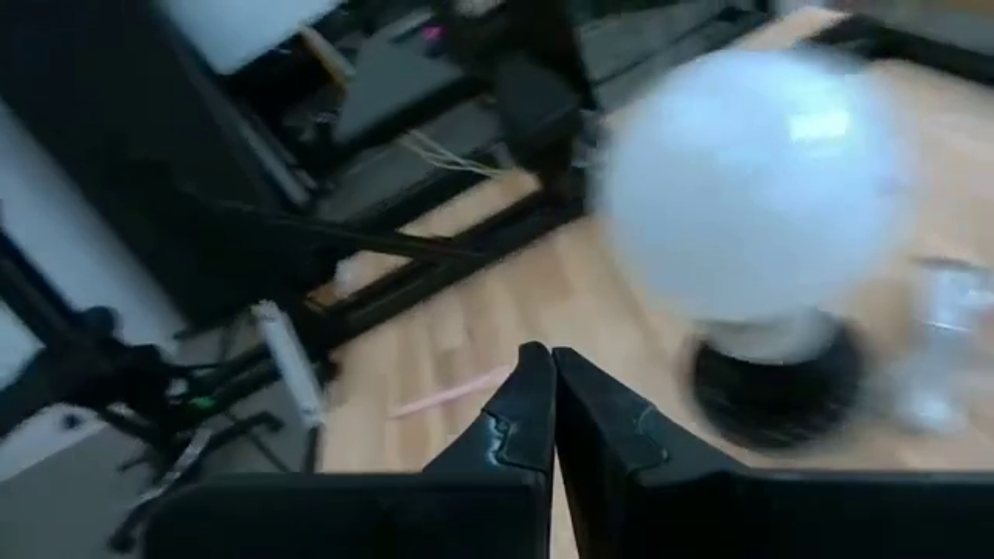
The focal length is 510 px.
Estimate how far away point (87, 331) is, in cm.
53.8
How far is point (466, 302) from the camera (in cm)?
53.7
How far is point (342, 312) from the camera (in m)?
0.592
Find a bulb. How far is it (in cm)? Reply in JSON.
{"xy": [754, 193], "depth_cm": 9.4}
